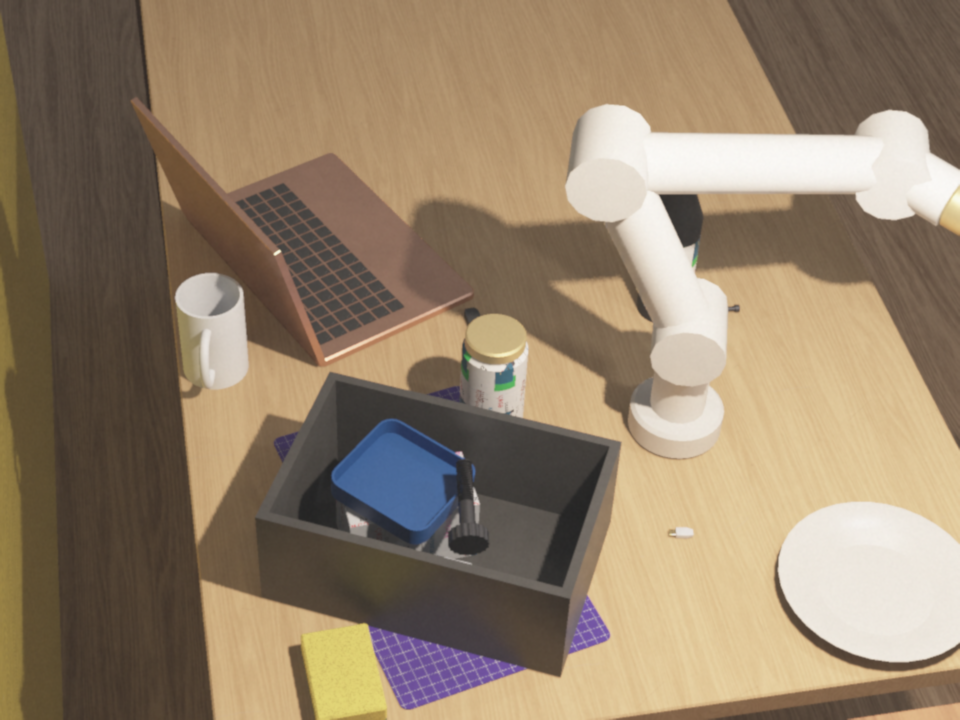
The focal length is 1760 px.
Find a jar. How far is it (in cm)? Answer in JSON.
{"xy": [494, 364], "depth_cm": 177.0}
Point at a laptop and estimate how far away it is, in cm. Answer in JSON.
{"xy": [322, 246], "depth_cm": 205.8}
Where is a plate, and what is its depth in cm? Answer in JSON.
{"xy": [874, 580], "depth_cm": 174.7}
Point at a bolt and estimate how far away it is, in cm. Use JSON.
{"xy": [467, 528], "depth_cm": 162.5}
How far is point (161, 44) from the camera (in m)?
2.354
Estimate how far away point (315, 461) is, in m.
1.749
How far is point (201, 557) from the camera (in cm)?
174.1
